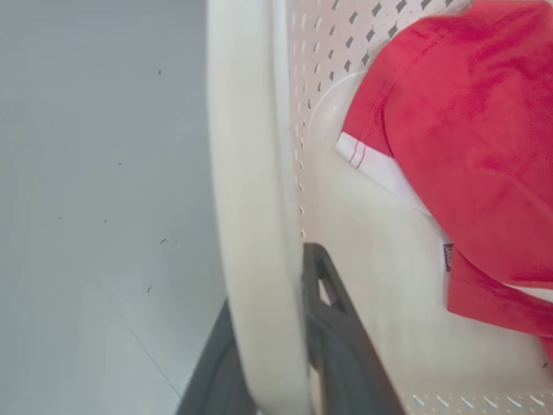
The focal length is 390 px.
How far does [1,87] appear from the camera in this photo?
238 mm

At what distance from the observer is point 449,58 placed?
205 millimetres

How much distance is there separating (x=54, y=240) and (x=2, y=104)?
0.09 metres

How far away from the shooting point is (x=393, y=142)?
20.5 cm

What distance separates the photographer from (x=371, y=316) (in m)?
0.20

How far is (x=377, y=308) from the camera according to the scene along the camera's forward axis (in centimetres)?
19.9

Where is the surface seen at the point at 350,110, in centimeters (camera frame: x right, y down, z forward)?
(3.9, -5.2, 21.1)

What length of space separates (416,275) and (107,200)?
177 millimetres

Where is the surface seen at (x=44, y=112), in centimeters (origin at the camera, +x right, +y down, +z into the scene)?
(-13.5, -5.5, 23.7)

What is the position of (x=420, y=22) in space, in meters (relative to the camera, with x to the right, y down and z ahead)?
(0.074, -0.095, 0.203)

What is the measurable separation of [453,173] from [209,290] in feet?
0.47

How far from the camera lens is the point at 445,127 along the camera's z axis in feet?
0.65

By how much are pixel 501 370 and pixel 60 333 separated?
0.771 ft

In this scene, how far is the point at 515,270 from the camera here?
17.7 centimetres

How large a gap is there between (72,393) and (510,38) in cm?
29.5

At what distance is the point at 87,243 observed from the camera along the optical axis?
0.23 m

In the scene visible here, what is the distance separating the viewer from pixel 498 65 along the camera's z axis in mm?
200

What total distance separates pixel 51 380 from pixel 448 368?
0.690 ft
